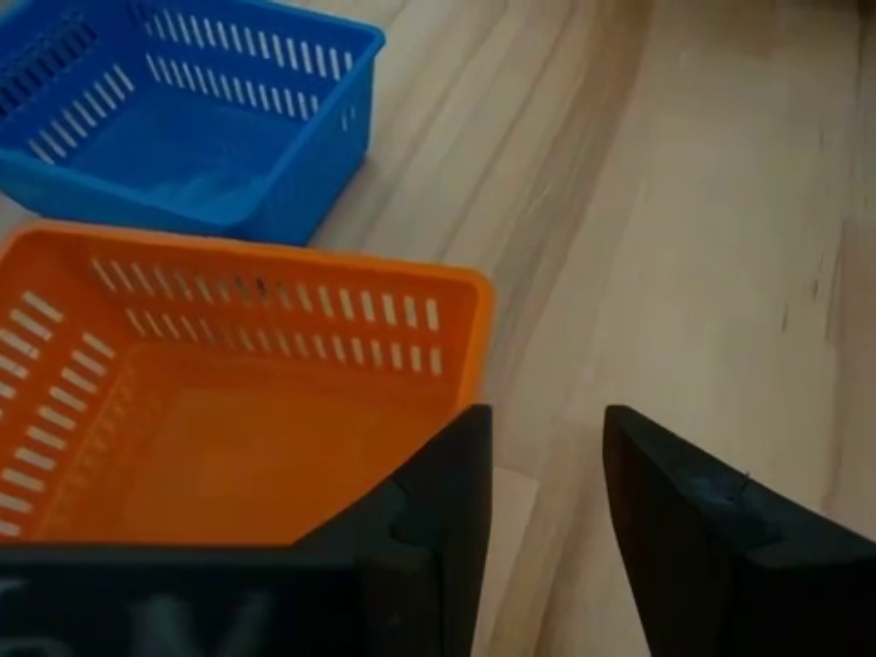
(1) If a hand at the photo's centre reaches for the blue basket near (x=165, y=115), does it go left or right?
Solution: left
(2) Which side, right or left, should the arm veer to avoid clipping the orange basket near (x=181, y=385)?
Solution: right
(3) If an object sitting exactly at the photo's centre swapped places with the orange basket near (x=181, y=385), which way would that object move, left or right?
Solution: left
